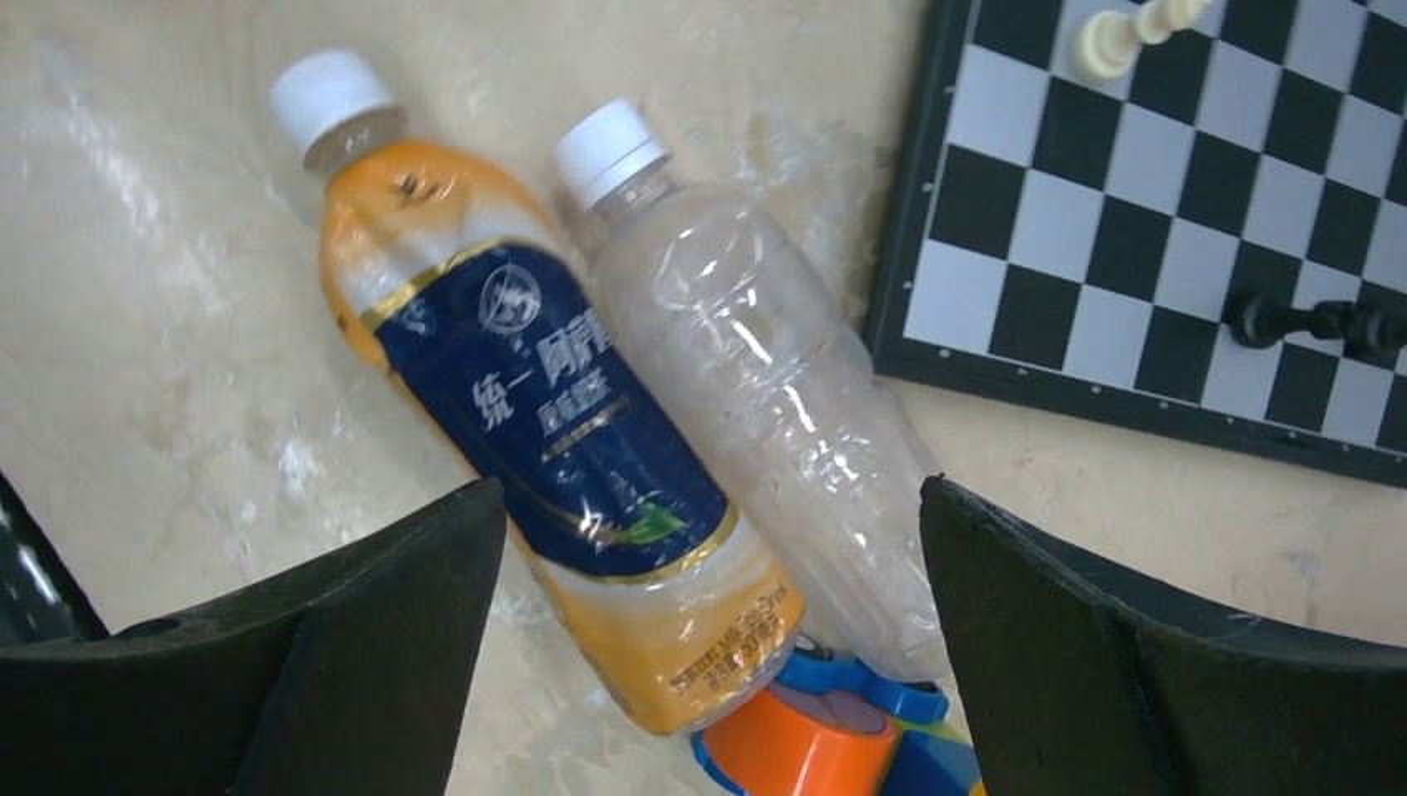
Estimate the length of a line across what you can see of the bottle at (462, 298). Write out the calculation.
Actual size ≈ 21.6 cm
Edge pixels: (291, 69), (755, 691)
Apparent size = sqrt((755 - 291)^2 + (691 - 69)^2) = 776 px
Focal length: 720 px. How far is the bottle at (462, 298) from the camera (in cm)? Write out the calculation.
Distance from the camera = focal length * actual size / apparent size = 720 * 21.6 / 776 = 20.0 cm
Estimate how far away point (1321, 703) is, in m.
0.057
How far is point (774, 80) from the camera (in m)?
0.260
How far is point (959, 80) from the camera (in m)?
0.256
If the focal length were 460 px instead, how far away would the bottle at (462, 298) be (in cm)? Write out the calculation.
Distance from the camera = focal length * actual size / apparent size = 460 * 21.6 / 776 = 12.8 cm
